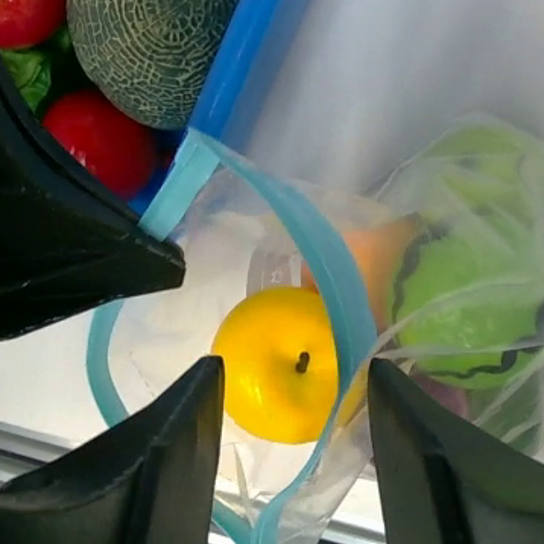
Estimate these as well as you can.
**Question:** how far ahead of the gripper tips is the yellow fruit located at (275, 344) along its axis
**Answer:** 0.078 m.

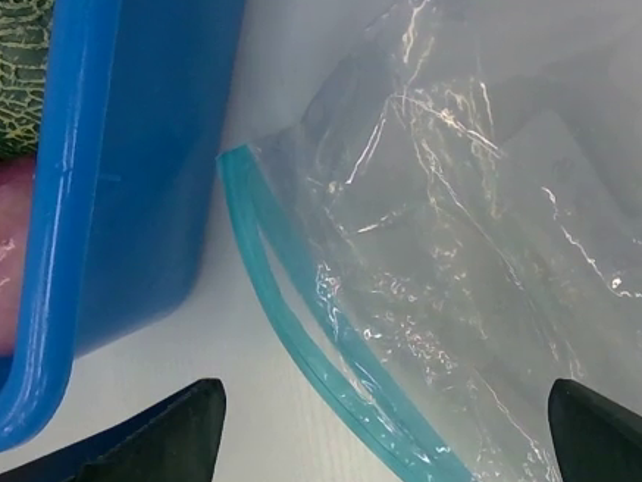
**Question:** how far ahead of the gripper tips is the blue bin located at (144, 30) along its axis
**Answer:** 0.099 m.

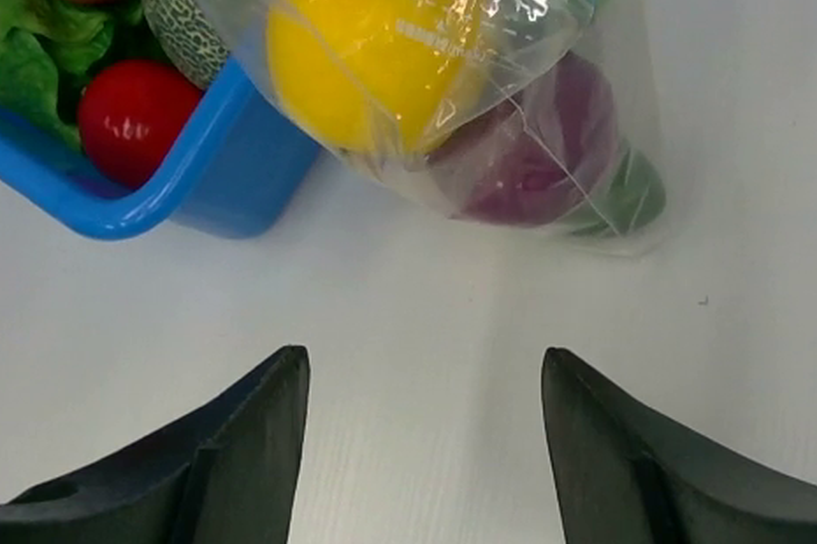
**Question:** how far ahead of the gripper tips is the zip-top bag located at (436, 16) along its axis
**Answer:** 0.090 m.

